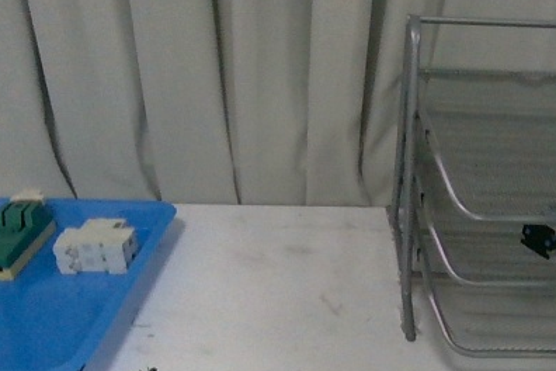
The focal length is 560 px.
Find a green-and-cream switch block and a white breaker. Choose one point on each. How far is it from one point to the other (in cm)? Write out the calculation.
Green-and-cream switch block: pixel (11, 233), depth ≈ 62.8 cm
White breaker: pixel (96, 248), depth ≈ 60.0 cm
Offset in the image plane ≈ 10.9 cm
Depth offset = 62.8 - 60.0 = 2.8 cm
Straight-line distance = √(offset in the image plane² + depth offset²) = √(10.9² + 2.8²) = 11.3 cm
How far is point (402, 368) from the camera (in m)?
0.489
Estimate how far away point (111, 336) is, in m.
0.520
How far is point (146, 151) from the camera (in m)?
0.720
